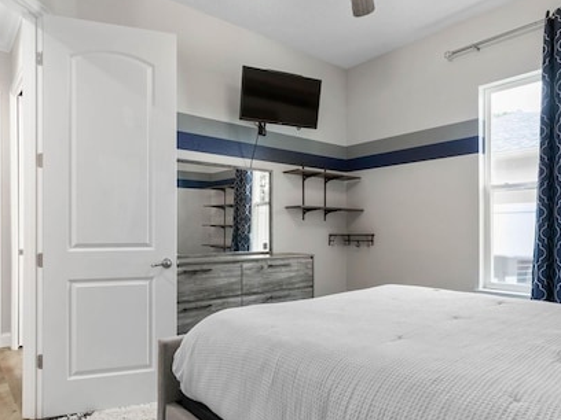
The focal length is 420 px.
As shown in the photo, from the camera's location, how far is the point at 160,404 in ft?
5.82

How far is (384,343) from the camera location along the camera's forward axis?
4.10 feet

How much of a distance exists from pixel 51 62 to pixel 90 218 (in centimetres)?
98

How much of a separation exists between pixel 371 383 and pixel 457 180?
310 cm

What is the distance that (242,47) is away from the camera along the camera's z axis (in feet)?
13.3

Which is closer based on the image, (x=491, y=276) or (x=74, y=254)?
(x=74, y=254)

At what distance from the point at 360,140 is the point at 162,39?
241cm

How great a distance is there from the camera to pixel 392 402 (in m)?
0.94

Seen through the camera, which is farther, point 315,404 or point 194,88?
point 194,88

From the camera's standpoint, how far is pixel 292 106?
408 centimetres

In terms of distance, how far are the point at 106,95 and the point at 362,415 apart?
2584 mm

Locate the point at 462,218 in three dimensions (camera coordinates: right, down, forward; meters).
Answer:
(1.62, 0.08, 3.64)

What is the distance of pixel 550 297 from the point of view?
287 centimetres

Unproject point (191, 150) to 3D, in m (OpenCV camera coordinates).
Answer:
(-0.75, -0.50, 3.67)

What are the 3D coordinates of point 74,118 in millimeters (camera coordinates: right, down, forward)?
(-1273, -562, 2727)

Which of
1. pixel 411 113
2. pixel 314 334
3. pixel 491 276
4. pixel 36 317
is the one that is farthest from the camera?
pixel 411 113

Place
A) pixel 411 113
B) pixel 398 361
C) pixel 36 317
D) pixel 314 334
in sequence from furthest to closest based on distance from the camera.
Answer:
pixel 411 113 → pixel 36 317 → pixel 314 334 → pixel 398 361

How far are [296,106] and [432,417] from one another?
3556mm

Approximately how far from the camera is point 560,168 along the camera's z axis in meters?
2.87

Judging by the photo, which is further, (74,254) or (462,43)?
(462,43)

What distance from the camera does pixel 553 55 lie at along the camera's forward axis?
9.86ft

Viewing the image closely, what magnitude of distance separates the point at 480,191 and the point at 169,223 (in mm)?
2567

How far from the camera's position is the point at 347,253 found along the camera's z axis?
15.7ft
